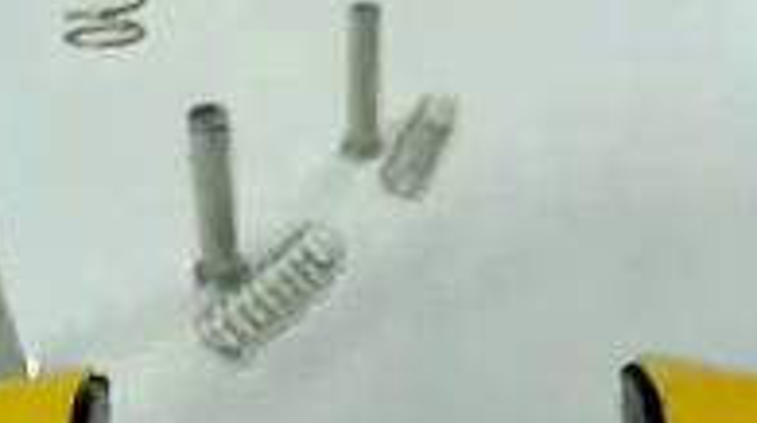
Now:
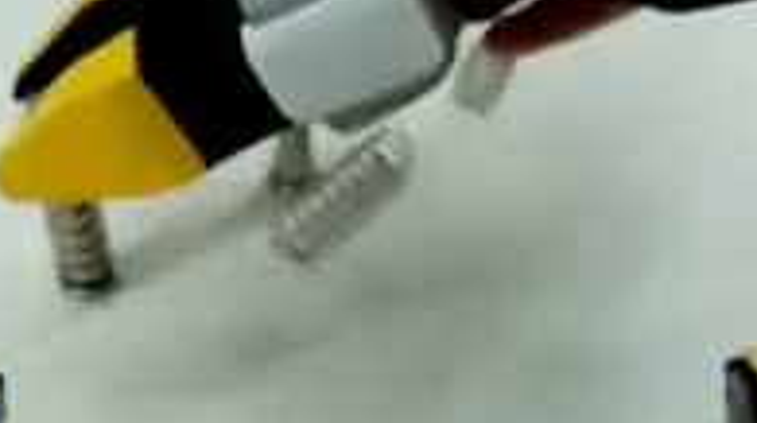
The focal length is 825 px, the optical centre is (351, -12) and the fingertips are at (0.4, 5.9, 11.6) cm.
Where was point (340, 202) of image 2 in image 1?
[270, 299]
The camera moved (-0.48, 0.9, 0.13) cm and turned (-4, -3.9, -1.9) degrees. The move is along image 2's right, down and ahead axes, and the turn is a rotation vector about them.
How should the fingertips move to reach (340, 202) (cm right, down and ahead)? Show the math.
In image 1: (270, 299)
Lens distortion: too large to triangulate
Depth by eye ≈ 22.9 cm
Right of the camera ≈ -0.3 cm
Down from the camera ≈ 6.1 cm
From the fingertips = (right, down, depth) − fingertips = (-0.3, 6.1, 22.9) − (0.4, 5.9, 11.6) = (-0.7, 0.2, 11.3) cm
Between the fingers? no
